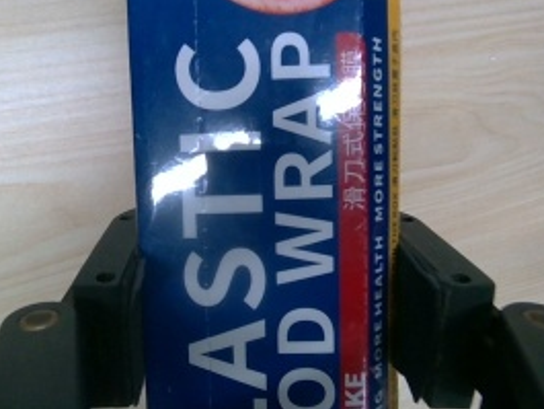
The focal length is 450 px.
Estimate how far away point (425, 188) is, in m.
0.228
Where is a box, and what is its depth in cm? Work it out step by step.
Position in the image: (263, 42)
Endpoints: (138, 211), (397, 211)
Apparent span = 397 - 138 = 259 px
Actual span: about 4.7 cm
Distance from the camera = focal length * actual span / apparent span = 450 * 4.7 / 259 = 8.2 cm
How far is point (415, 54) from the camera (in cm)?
21.6
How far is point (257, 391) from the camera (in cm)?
8.1
